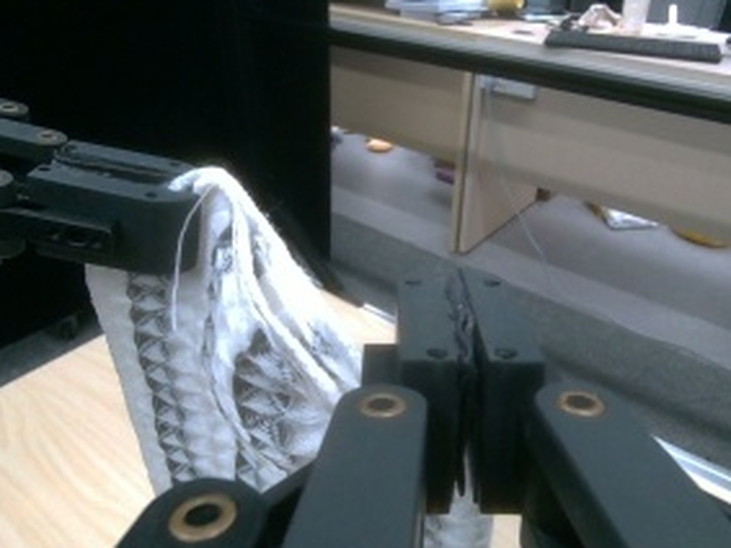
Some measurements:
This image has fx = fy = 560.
[request] The spot at <169, 249> is how far from the camera?
a. 0.15 metres
b. 0.26 metres
[reply] a
[request] The spot at <473, 233> is how far from the camera?
a. 0.43 metres
b. 0.21 metres
c. 1.93 metres
d. 0.92 metres
[reply] c
[request] The spot at <507, 21> is how far from the camera?
a. 0.94 metres
b. 1.70 metres
[reply] b
[request] The spot at <652, 16> is how far from the camera?
a. 1.71 metres
b. 7.41 metres
c. 4.54 metres
d. 2.79 metres
[reply] a
[request] The spot at <24, 476> is how far from the camera?
a. 0.94 metres
b. 0.48 metres
[reply] b
[request] The spot at <246, 231> is how far from the camera?
a. 0.07 metres
b. 0.33 metres
c. 0.03 metres
d. 0.15 metres
[reply] d
[request] How far does the spot at <556, 96> lie from the point of view of this shot?
a. 1.50 metres
b. 0.71 metres
[reply] a
